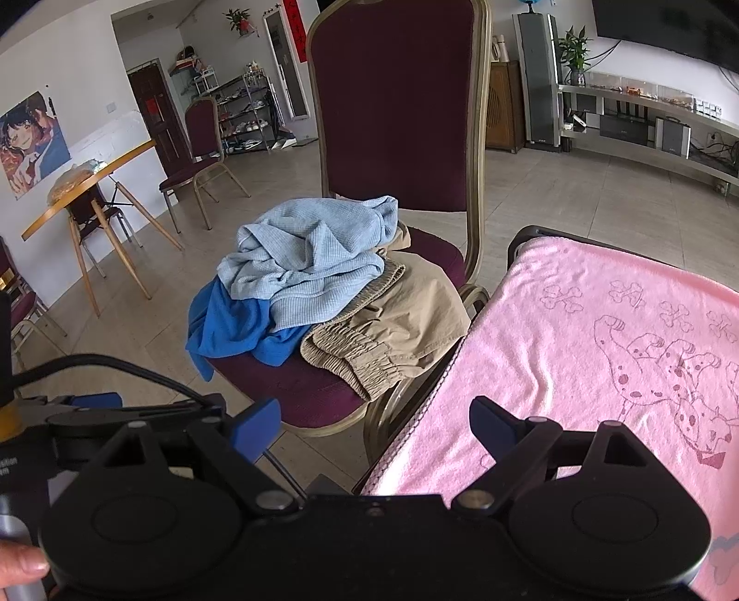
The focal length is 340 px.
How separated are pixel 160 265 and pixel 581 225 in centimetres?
236.0

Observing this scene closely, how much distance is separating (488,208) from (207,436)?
1581 millimetres

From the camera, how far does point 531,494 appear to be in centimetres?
5.4

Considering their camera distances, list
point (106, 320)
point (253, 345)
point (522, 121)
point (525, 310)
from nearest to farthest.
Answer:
point (253, 345), point (525, 310), point (106, 320), point (522, 121)

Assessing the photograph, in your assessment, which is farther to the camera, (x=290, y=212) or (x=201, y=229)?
(x=201, y=229)

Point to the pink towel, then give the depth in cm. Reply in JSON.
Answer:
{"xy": [601, 333], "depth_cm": 38.9}

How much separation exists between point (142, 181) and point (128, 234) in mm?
558

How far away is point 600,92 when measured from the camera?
54.70 inches

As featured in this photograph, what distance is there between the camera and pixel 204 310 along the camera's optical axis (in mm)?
471

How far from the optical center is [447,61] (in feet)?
1.314

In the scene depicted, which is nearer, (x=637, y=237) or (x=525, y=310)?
(x=525, y=310)

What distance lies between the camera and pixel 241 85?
3.284m

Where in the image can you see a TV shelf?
(647,120)

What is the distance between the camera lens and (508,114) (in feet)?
5.798

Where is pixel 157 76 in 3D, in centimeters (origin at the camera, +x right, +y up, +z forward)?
(-322.2, 351.5, 321.9)

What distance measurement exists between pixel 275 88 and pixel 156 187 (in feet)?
5.843

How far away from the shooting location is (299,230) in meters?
0.414

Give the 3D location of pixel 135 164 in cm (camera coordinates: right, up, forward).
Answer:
(-234.9, 147.3, 241.4)

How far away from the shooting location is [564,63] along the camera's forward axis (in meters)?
1.442
